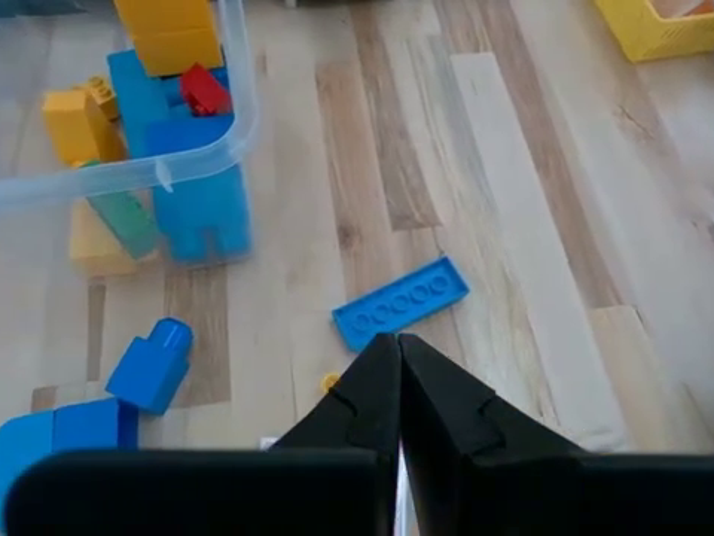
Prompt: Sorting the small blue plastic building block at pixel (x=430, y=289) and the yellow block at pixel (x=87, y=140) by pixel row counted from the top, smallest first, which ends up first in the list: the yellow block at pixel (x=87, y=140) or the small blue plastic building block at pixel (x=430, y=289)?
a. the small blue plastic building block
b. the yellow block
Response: b.

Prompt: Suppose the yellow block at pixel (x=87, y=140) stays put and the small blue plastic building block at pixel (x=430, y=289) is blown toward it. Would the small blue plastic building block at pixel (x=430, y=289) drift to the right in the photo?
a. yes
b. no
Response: b.

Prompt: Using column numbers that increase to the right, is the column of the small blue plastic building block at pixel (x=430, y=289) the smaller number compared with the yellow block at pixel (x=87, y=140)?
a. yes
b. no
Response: b.

